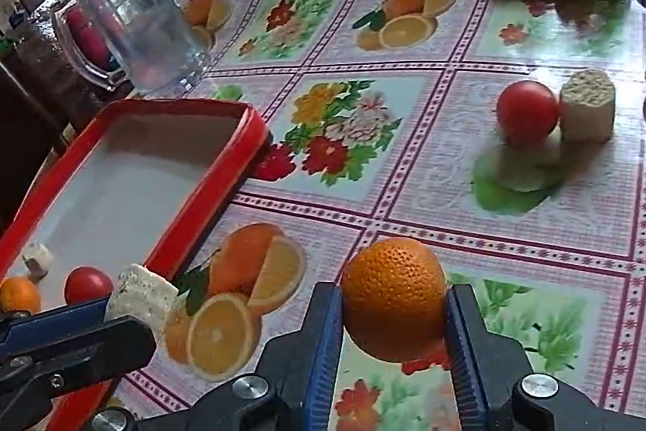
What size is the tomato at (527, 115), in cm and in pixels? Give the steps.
Physical size ≈ 3.2 cm
Edges: (527, 80), (527, 145)
Apparent size = 145 - 80 = 65 px
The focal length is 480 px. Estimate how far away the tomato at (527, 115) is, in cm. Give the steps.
Depth = focal length · physical size / apparent size = 480 · 3.2 / 65 = 23.6 cm
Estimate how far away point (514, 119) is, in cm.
22.4
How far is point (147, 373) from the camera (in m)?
0.209
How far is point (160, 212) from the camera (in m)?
0.292
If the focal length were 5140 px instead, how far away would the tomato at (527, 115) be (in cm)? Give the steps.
Depth = focal length · physical size / apparent size = 5140 · 3.2 / 65 = 253.0 cm
